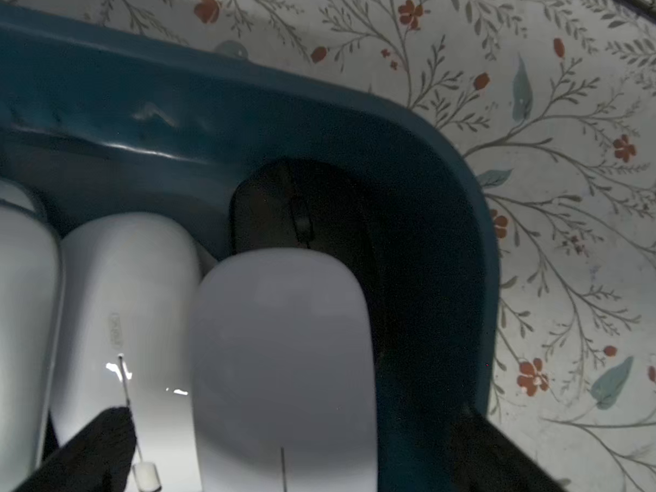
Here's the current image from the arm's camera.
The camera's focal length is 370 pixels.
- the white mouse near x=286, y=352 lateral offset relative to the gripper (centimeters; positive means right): -0.4
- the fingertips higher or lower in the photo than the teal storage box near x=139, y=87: lower
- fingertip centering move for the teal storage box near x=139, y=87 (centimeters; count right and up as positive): (-5.0, +7.2)
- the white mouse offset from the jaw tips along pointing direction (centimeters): 2.1
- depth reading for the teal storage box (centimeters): 11.4
